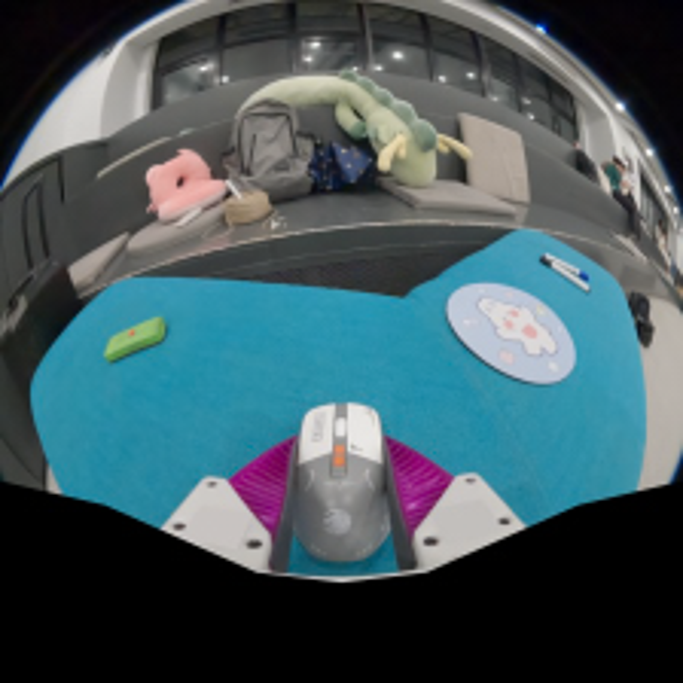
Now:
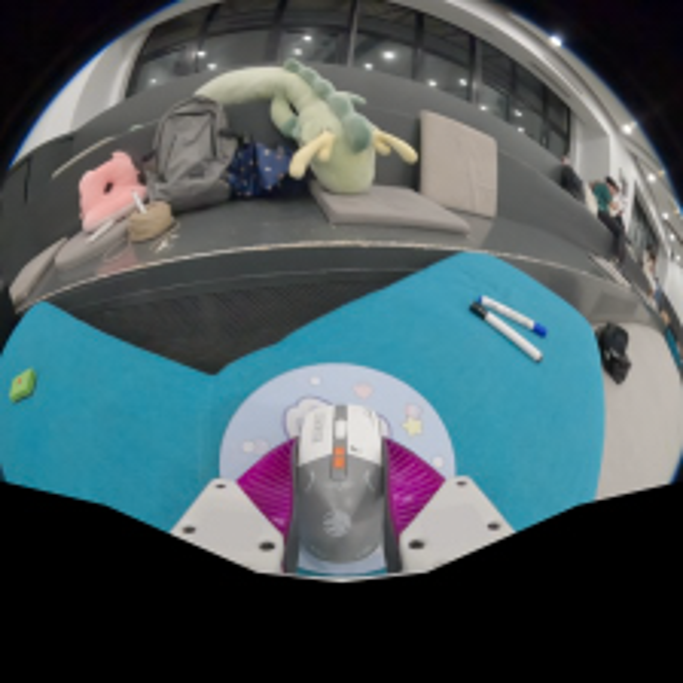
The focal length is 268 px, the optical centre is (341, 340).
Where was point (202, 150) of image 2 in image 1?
[285, 148]
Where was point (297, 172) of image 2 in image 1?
[384, 167]
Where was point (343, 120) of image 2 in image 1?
[410, 125]
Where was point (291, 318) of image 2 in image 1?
[397, 285]
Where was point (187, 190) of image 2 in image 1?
[278, 182]
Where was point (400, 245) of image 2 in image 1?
[475, 224]
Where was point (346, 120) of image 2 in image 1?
[413, 125]
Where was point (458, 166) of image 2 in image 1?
[495, 160]
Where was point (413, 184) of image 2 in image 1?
[462, 177]
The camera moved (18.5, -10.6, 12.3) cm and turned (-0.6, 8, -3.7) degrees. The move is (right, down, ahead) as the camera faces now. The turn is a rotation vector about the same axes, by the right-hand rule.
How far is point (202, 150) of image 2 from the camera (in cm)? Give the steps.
Same point in image 1: (285, 148)
Lens distortion: too large to triangulate
Depth by eye ≈ 60.2 cm
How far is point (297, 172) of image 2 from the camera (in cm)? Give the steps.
Same point in image 1: (384, 167)
Lens distortion: too large to triangulate
Depth by eye ≈ 57.5 cm
